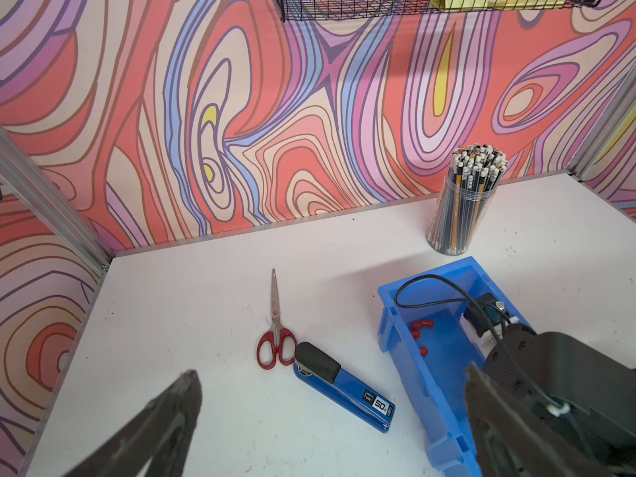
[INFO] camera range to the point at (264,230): 0.61 meters
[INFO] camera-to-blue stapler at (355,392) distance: 0.34 meters
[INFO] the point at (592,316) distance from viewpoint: 0.42 meters
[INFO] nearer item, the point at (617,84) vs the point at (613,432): the point at (613,432)
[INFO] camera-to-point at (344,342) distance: 0.43 meters
